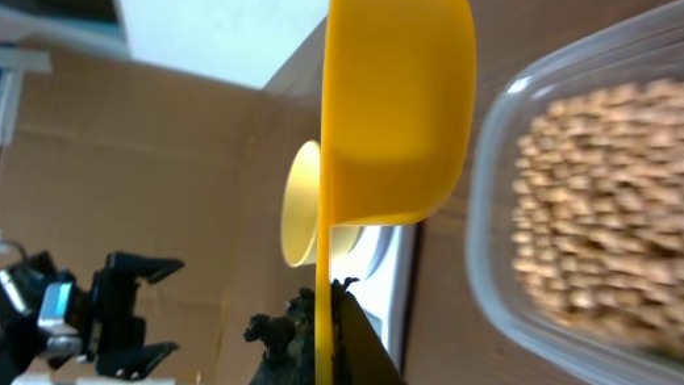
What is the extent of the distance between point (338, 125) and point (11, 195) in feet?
3.933

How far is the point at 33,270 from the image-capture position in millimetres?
465

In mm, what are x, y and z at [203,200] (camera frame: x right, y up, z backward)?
(-376, -21, -1131)

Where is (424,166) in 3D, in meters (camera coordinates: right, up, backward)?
(0.018, 0.006, -0.096)

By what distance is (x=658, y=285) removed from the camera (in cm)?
14.5

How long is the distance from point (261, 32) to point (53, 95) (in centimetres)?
61.1

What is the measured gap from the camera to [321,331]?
8.0 centimetres

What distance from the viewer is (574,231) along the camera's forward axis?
0.575 feet

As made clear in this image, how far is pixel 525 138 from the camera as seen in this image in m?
0.195

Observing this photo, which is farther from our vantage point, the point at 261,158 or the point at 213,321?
the point at 213,321

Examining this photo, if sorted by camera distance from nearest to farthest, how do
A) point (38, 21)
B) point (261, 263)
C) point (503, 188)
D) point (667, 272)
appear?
1. point (667, 272)
2. point (503, 188)
3. point (261, 263)
4. point (38, 21)

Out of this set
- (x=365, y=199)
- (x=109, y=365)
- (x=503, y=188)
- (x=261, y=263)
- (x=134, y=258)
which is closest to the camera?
(x=365, y=199)

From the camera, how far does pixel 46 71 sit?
1.018 metres

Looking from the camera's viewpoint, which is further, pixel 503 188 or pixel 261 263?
pixel 261 263

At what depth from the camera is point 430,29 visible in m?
0.094

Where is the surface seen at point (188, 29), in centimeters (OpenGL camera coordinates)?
(-32.1, 34.2, -86.0)

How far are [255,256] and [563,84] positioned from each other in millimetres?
792

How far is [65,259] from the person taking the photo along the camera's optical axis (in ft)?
3.318

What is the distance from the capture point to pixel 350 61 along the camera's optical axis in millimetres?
90

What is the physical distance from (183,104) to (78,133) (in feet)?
0.897

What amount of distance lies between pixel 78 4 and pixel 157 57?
0.742ft

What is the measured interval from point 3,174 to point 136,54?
0.436m
